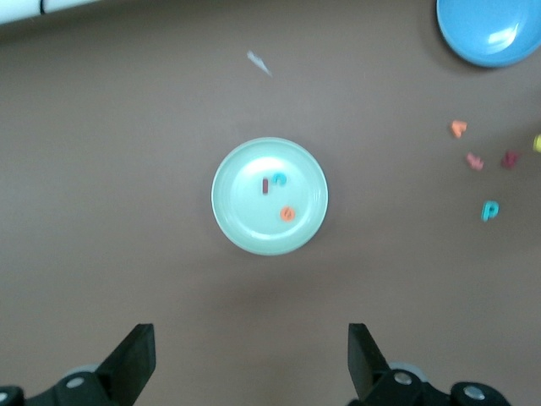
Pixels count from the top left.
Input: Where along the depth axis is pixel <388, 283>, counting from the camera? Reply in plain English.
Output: About 23.5 in.
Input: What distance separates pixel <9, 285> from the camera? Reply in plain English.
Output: 23.3 in, roughly.
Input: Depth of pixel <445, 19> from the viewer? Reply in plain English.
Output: Approximately 21.3 in.
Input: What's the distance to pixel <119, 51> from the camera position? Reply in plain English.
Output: Depth: 21.8 in.
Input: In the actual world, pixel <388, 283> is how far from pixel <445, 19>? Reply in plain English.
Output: Close to 18.2 in.
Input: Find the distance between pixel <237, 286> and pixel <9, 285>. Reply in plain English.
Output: Close to 16.4 in.
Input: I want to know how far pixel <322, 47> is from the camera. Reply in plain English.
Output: Close to 21.8 in.
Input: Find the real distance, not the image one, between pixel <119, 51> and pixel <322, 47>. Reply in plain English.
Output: I'd say 13.6 in.
